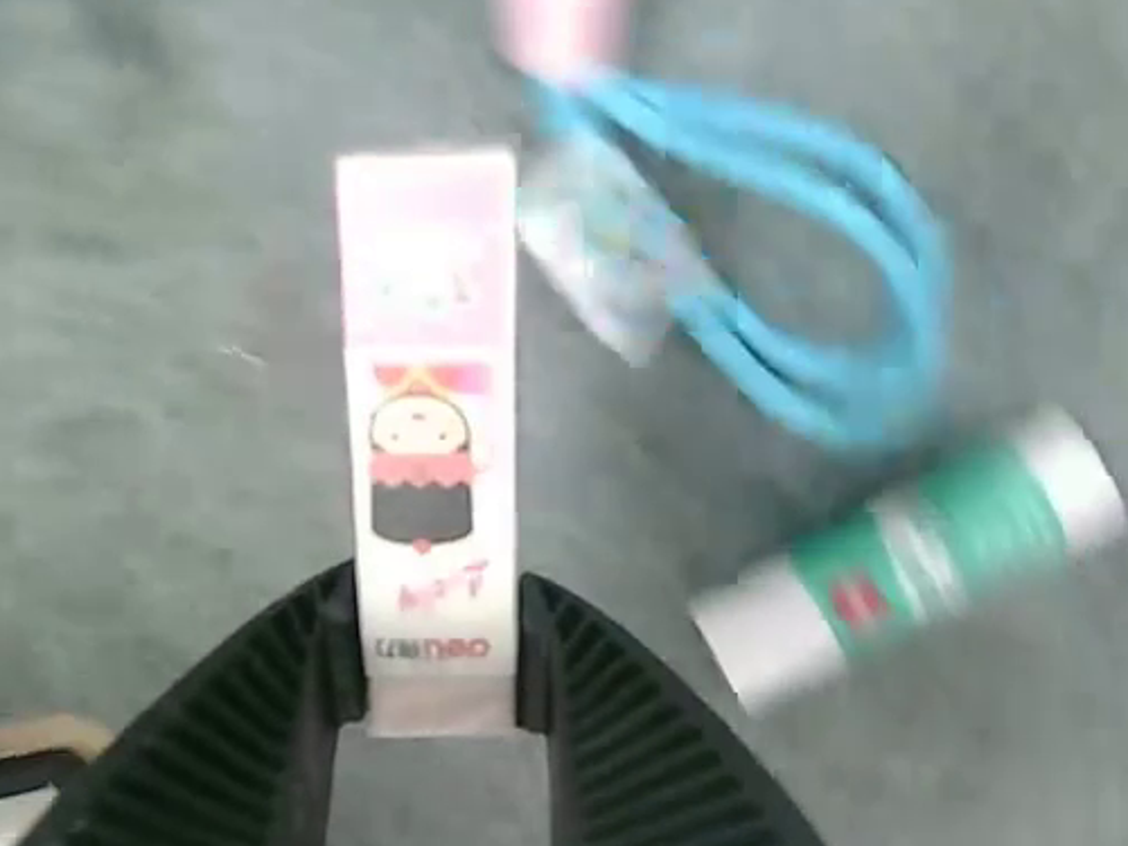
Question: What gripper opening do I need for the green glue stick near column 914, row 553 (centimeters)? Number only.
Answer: 2.7

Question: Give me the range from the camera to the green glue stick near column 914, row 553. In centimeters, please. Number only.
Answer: 19.5

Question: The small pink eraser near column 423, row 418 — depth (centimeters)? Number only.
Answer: 11.3

